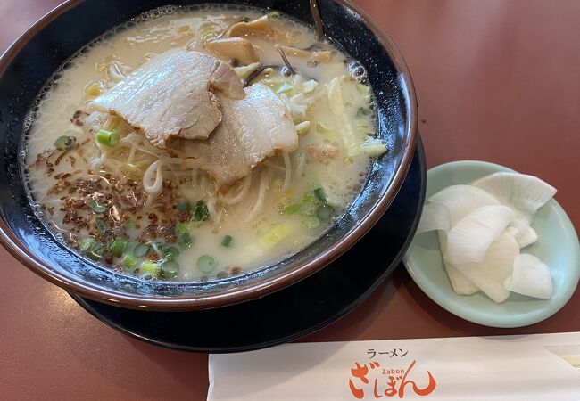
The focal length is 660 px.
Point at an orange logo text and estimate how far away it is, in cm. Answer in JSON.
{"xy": [387, 381], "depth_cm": 32.6}
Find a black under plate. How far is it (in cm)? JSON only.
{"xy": [287, 301], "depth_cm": 33.5}
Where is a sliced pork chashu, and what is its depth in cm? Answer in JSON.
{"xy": [173, 96], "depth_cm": 36.1}
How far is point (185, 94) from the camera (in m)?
0.358
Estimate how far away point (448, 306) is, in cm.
34.5
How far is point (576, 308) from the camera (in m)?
0.357
